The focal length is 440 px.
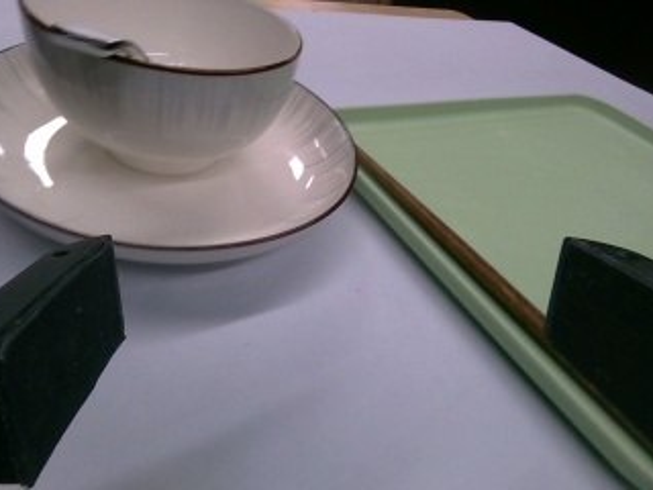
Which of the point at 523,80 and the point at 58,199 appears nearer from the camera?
the point at 58,199

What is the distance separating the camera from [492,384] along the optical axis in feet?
0.608

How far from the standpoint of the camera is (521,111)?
421 mm

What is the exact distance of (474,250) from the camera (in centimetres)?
23.3

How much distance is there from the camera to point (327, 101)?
0.331 metres

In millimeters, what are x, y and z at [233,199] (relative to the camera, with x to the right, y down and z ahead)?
(-45, -22, 213)

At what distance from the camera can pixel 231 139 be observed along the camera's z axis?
179mm

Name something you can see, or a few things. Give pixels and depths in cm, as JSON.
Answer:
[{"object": "saucer", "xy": [162, 209], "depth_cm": 19.4}, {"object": "tray", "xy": [547, 174], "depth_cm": 34.1}]

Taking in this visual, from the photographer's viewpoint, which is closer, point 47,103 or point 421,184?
point 47,103

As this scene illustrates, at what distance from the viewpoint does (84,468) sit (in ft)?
0.395

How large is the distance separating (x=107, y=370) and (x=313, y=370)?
7.3 cm

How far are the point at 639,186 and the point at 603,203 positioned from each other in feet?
0.223

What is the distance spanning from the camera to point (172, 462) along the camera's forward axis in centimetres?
12.8

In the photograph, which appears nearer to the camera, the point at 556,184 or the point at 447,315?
the point at 447,315

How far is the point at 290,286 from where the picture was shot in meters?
0.193

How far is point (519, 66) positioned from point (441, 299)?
44.6cm

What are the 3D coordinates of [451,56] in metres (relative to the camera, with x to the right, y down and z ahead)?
(0.137, -0.209, 0.502)

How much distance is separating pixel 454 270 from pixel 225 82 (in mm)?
139
